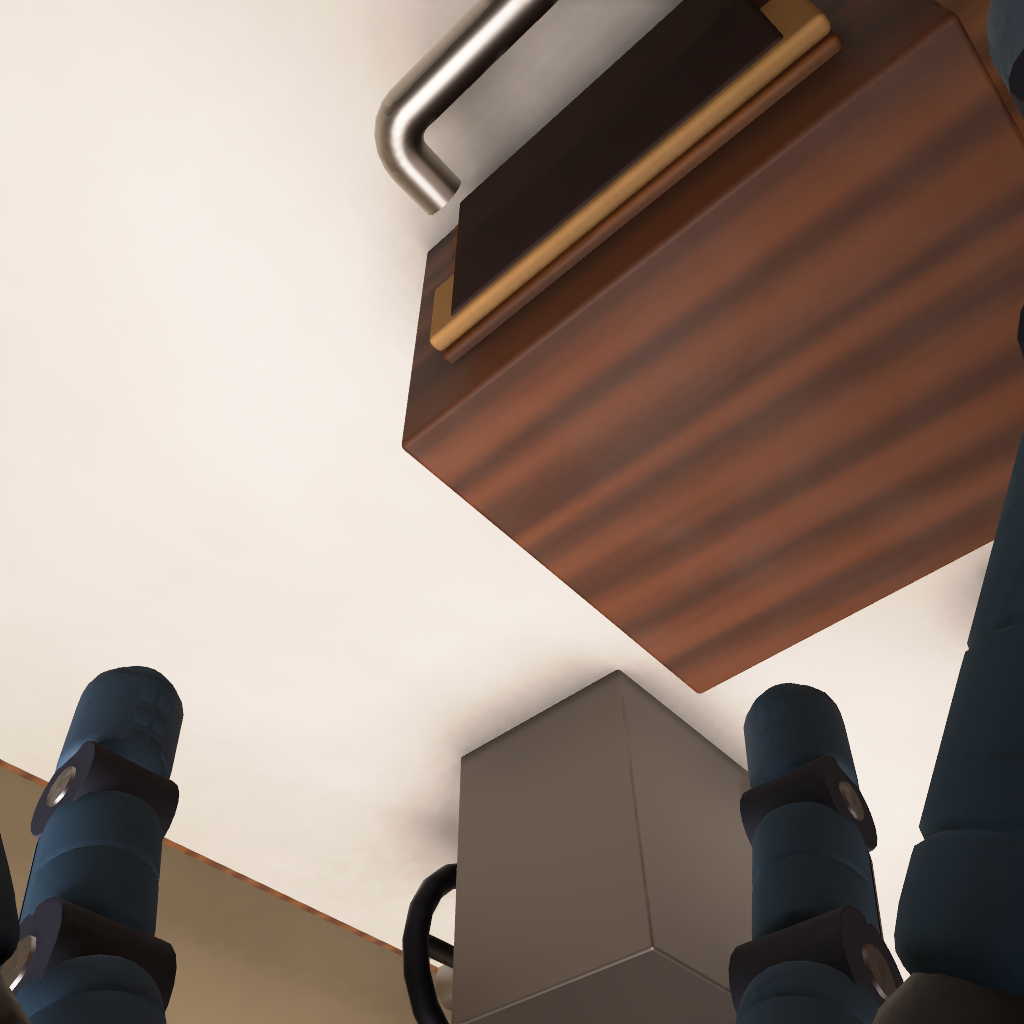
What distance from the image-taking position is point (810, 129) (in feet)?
0.751

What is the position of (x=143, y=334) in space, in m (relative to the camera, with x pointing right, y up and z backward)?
(-0.161, 0.078, -0.415)

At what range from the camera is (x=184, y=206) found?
1.241 ft

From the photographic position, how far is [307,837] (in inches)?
26.53

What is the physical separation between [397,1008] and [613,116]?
0.808 metres

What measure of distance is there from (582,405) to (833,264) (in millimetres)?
78

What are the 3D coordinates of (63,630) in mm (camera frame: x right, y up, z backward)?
(-253, -67, -535)

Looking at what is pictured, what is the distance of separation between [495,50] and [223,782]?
0.505 meters

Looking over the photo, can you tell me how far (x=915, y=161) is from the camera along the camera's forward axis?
23.4cm

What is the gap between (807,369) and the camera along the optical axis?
0.891 feet

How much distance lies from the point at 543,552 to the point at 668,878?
243 millimetres

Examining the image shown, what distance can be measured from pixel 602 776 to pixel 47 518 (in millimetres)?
320

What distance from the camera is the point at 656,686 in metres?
0.571

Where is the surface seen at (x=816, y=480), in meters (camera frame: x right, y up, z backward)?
(0.096, 0.010, -0.298)

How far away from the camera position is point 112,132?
0.360m

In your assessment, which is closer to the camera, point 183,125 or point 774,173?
point 774,173

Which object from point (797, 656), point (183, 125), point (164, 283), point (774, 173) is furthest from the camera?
point (797, 656)

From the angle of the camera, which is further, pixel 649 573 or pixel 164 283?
pixel 164 283

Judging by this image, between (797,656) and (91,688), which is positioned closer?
(91,688)

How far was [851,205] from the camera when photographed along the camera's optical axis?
0.790ft

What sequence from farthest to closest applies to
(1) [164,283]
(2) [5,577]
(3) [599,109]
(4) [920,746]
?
1. (4) [920,746]
2. (2) [5,577]
3. (1) [164,283]
4. (3) [599,109]

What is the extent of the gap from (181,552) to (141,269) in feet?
0.527

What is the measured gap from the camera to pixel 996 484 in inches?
11.79
